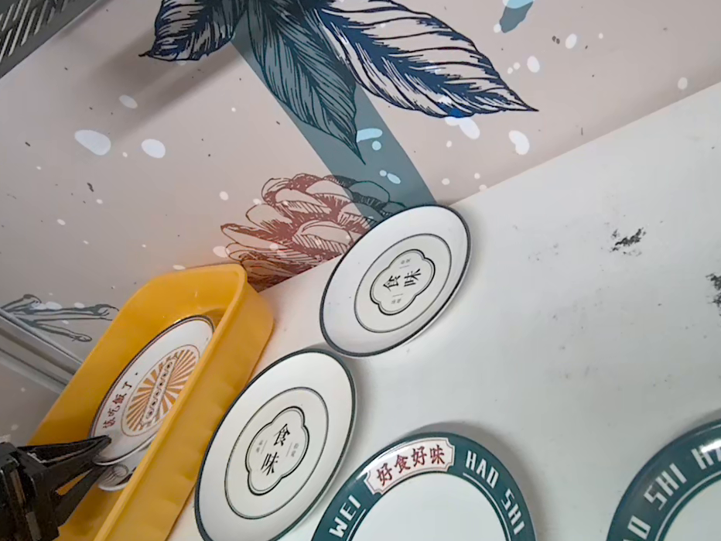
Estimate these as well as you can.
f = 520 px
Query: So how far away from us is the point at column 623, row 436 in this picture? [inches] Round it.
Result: Somewhere near 12 inches.
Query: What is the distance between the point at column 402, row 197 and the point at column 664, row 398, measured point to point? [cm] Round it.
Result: Straight line: 36 centimetres.
